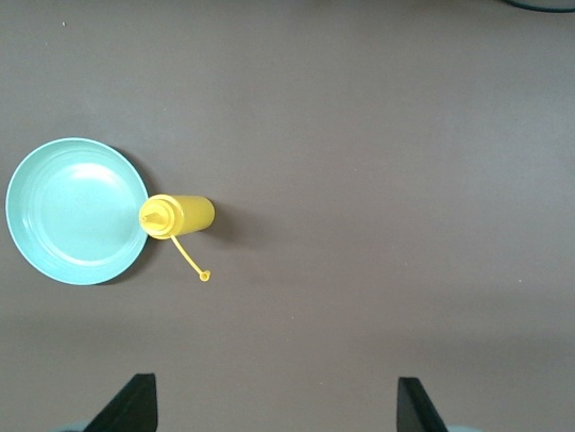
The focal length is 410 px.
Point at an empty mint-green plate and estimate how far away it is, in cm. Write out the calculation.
Pixel: (74, 210)
Edge pixels: (74, 284), (78, 138)
Size in the image = sqrt((78 - 74)**2 + (284 - 138)**2) = 146 px
Physical size ~ 19.8 cm
Distance = focal length * physical size / size in the image = 410 * 19.8 / 146 = 55.6 cm
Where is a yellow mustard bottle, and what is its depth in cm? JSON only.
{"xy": [176, 214], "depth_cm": 43.2}
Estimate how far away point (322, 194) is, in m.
0.56
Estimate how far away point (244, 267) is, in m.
0.58
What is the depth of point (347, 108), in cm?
55.2
